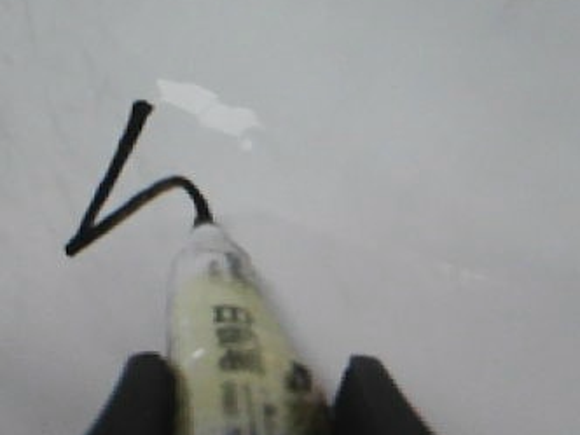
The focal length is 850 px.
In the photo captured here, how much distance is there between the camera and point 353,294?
178 mm

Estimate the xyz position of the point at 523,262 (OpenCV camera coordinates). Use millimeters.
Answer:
(44, 8, 163)

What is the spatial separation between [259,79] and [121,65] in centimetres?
3.6

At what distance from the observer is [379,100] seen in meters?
0.172

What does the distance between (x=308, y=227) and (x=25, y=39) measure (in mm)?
87

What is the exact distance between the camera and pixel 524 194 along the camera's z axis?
16.2 cm

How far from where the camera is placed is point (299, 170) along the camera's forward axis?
181mm

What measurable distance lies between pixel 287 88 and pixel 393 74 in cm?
2.4

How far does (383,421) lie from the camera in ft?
0.310

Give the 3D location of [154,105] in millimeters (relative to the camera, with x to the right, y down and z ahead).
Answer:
(-31, -26, 195)

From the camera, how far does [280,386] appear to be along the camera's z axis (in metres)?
0.095

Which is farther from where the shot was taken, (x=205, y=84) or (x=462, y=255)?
(x=205, y=84)

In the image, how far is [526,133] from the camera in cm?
16.1

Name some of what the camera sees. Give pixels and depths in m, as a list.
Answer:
- marker [233, 385]: 0.094 m

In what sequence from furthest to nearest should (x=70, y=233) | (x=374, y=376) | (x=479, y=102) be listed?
(x=70, y=233) > (x=479, y=102) > (x=374, y=376)

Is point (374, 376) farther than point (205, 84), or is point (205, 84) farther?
point (205, 84)

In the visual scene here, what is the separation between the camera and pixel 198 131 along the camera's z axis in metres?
0.191

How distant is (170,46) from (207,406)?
11.7 centimetres
